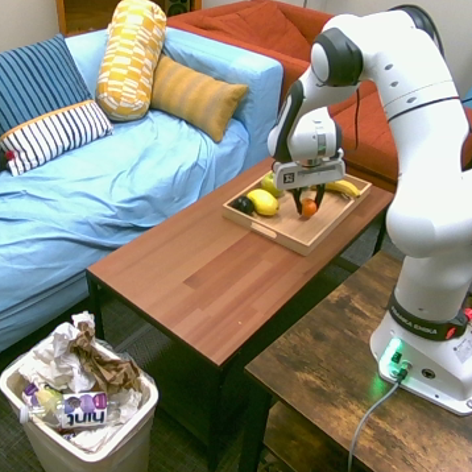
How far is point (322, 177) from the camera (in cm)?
144.8
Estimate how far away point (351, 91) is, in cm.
108.9
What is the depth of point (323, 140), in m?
1.261
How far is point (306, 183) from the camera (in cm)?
145.2
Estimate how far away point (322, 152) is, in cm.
127.5
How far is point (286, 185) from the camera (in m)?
1.446
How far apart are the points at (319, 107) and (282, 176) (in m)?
0.324
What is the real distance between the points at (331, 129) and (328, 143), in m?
0.032
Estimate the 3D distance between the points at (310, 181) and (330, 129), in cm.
21.8
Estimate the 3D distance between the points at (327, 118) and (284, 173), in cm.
20.5
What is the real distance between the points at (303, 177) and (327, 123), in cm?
20.8
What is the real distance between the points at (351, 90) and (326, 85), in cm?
5.3
